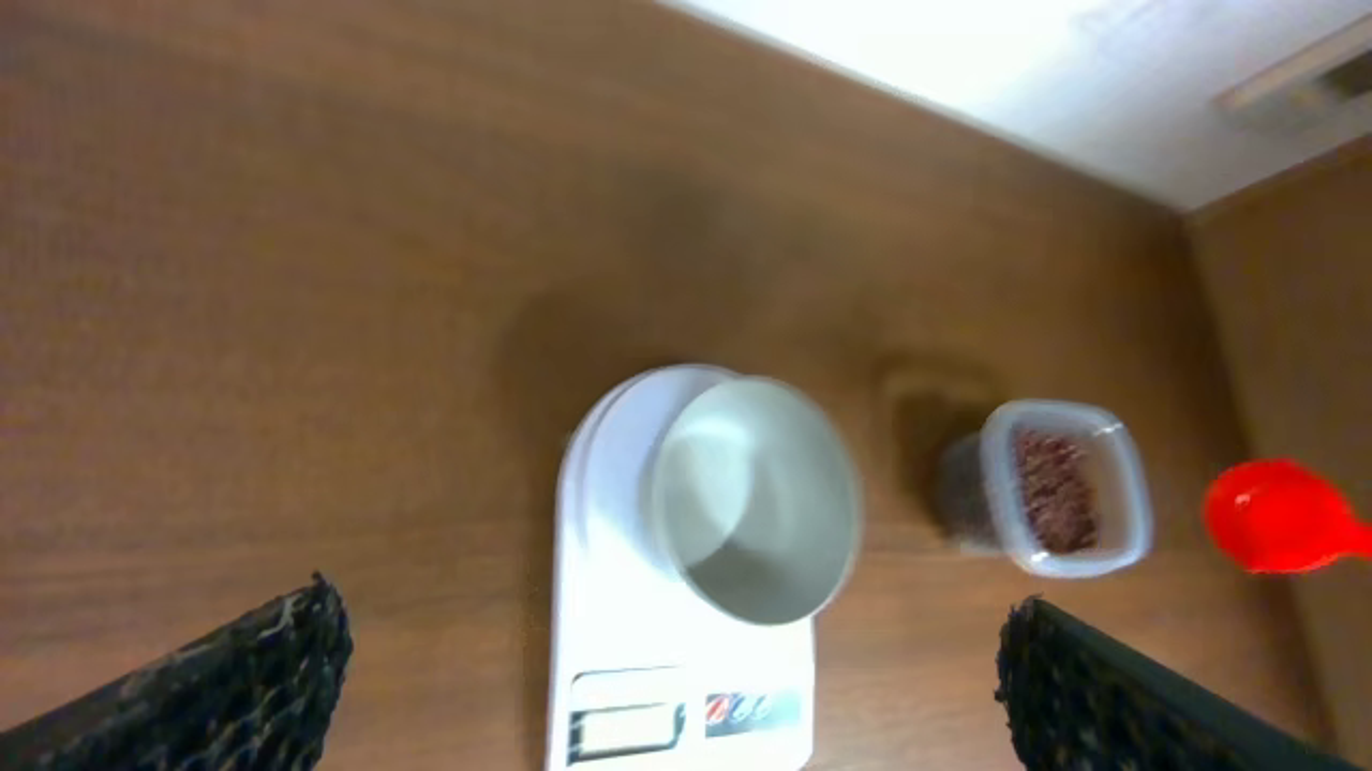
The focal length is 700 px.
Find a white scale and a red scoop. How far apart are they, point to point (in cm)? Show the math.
White scale: pixel (682, 684), depth ≈ 36.0 cm
Red scoop: pixel (1283, 523), depth ≈ 36.2 cm
Gap in the image plane ≈ 32.6 cm
Depth gap = 36.2 - 36.0 = 0.2 cm
Distance = √(gap in the image plane² + depth gap²) = √(32.6² + 0.2²) = 32.6 cm
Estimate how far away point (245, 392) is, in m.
0.314
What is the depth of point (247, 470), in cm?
30.7
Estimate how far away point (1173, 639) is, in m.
0.628
